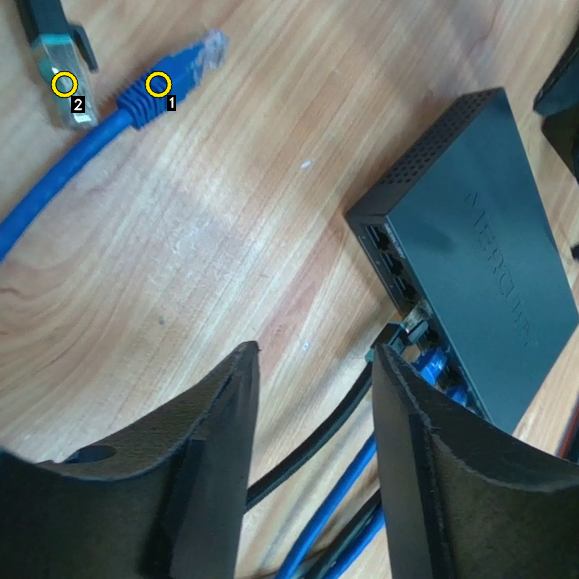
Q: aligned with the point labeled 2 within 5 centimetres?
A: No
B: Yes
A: A
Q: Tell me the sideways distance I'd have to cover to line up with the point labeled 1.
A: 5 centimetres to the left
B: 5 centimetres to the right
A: A
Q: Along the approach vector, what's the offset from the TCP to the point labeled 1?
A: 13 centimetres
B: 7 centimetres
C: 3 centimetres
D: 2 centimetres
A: B
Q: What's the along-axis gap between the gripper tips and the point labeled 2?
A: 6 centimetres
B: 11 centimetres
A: A
